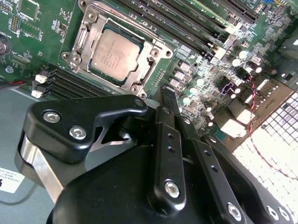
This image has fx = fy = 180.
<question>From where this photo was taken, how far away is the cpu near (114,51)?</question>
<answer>approximately 18.5 cm</answer>
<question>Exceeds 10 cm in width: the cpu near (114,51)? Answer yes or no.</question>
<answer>no</answer>
